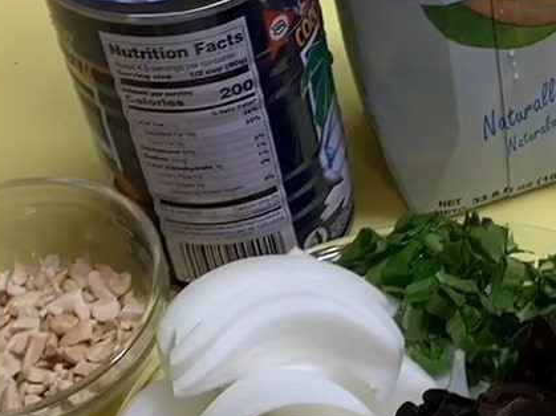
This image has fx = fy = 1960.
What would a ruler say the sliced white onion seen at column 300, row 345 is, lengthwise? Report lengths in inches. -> 3.0 in
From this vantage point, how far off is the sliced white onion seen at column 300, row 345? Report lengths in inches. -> 25.7 in
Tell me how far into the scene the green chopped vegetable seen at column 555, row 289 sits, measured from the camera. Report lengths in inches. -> 26.5 in
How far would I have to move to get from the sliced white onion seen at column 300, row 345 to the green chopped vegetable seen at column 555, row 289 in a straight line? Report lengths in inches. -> 3.6 in
